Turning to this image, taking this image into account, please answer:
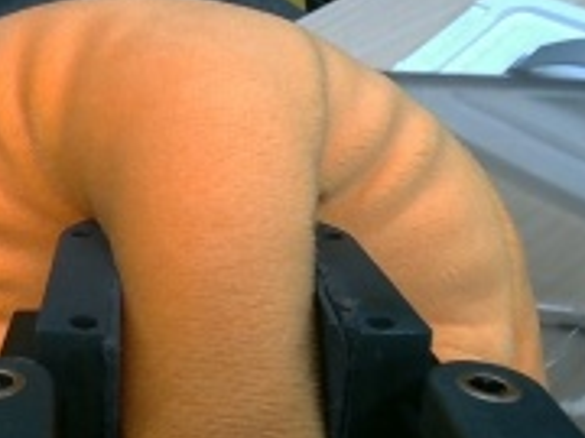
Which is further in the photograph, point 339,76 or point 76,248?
point 339,76

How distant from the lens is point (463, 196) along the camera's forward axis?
12.1 cm

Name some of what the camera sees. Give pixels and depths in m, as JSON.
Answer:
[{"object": "pumpkin", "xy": [183, 176], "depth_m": 0.088}]

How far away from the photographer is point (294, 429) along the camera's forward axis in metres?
0.082

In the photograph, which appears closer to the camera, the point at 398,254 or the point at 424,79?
the point at 398,254

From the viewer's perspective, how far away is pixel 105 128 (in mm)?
95

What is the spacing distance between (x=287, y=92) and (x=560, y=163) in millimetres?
402

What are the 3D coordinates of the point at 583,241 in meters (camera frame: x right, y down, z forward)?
(0.156, 0.013, 0.430)

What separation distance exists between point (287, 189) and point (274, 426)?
0.096 ft

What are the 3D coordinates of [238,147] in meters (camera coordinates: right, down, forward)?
(-0.007, -0.009, 0.090)

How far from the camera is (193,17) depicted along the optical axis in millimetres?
107

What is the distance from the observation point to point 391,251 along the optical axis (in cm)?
11.3

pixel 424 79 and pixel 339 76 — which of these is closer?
pixel 339 76

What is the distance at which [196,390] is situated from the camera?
81 millimetres

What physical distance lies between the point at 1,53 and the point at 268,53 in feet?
0.156

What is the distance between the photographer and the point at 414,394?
0.268 feet

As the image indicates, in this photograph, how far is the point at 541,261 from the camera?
419 mm

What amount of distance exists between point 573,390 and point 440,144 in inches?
10.96
